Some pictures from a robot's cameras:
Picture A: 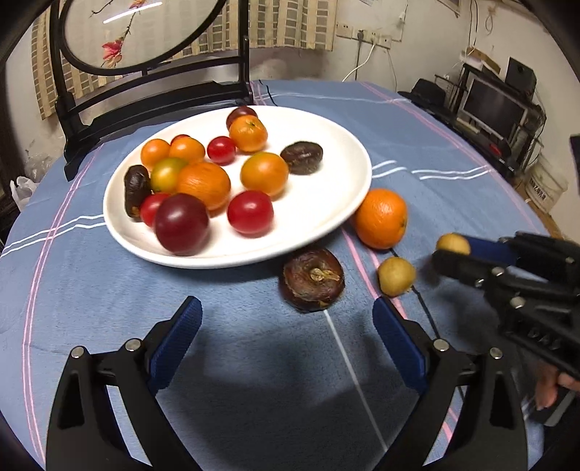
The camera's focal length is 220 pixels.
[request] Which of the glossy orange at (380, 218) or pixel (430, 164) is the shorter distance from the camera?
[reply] The glossy orange at (380, 218)
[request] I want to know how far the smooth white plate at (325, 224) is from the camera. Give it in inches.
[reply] Approximately 5.0 inches
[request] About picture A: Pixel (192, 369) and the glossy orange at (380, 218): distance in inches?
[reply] Approximately 6.0 inches
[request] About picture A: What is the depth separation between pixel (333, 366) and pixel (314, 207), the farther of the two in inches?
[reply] Approximately 2.7 inches
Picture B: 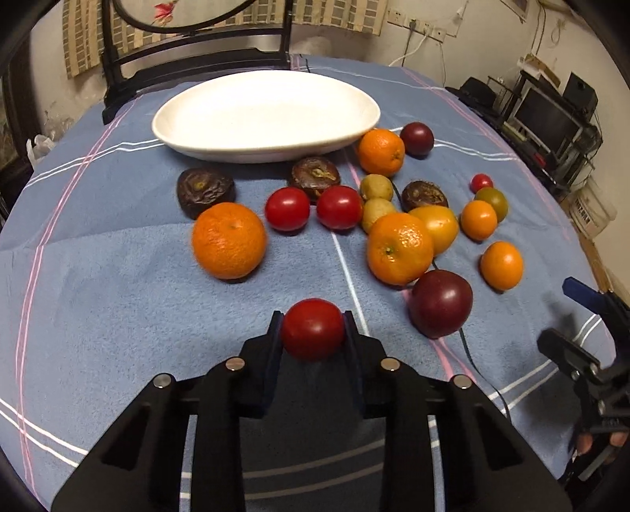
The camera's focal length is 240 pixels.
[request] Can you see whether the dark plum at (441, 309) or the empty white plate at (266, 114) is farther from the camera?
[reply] The empty white plate
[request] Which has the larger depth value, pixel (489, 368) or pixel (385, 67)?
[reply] Pixel (385, 67)
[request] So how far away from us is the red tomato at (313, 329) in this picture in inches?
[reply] Approximately 3.9 inches
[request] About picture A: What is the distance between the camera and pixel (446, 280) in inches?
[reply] Approximately 5.8 inches
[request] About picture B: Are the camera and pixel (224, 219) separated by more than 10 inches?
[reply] No
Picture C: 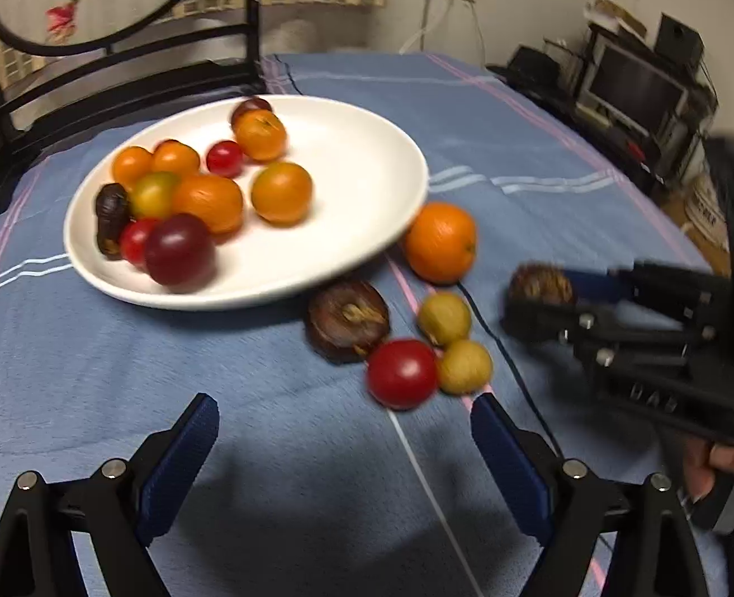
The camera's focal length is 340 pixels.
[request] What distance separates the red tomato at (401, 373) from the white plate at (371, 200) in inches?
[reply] Approximately 5.3 inches
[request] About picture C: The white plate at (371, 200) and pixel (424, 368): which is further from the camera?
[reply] The white plate at (371, 200)
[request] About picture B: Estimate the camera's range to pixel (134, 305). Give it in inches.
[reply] Approximately 4.7 inches
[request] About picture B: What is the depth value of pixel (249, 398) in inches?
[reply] Approximately 2.5 inches
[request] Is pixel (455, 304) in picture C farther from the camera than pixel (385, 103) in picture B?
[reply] No
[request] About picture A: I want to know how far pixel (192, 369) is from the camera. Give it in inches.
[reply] Approximately 4.1 inches
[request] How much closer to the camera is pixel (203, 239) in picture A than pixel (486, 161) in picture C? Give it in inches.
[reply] 6.2 inches
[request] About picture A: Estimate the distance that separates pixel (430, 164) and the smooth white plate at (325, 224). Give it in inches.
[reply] Approximately 10.0 inches
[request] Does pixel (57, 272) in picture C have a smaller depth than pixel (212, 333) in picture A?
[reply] No
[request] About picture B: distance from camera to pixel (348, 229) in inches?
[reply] Approximately 6.7 inches
